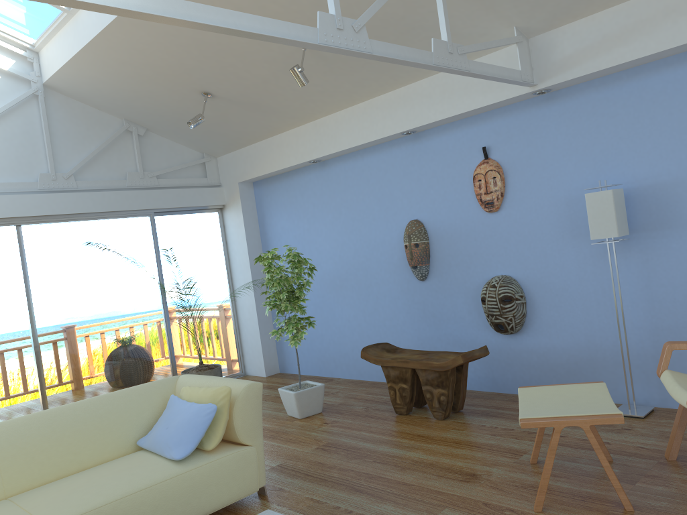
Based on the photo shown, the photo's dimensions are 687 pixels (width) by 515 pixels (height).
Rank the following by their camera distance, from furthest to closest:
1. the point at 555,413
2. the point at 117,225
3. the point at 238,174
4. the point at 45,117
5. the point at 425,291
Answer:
the point at 238,174
the point at 117,225
the point at 45,117
the point at 425,291
the point at 555,413

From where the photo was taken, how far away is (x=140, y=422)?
3.48 metres

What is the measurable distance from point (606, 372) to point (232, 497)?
2642 mm

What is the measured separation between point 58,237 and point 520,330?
426 centimetres

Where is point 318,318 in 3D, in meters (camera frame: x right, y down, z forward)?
(-0.26, 0.64, 6.23)

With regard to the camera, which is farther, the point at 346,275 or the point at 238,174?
the point at 238,174

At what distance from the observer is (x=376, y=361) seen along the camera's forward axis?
15.1 feet

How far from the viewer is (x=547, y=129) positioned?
422cm

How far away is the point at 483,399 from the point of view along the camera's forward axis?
462cm

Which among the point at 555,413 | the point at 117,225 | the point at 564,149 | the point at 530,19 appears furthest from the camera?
the point at 117,225

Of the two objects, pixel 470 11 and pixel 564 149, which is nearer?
pixel 470 11

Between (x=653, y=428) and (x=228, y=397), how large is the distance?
2.50 metres

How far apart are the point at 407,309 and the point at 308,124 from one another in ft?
6.57

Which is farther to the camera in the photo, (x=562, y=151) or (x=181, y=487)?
(x=562, y=151)

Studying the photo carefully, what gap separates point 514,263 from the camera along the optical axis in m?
4.52

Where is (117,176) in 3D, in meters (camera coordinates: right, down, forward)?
(-2.32, -0.84, 6.11)

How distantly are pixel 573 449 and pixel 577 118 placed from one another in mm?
2173

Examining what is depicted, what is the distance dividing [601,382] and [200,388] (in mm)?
2203

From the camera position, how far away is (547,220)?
4.30 meters

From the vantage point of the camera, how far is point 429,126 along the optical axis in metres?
4.83

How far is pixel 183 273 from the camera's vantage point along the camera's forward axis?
21.5ft

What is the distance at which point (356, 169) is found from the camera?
220 inches

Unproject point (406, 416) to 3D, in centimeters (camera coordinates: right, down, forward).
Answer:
(47, 119, 448)
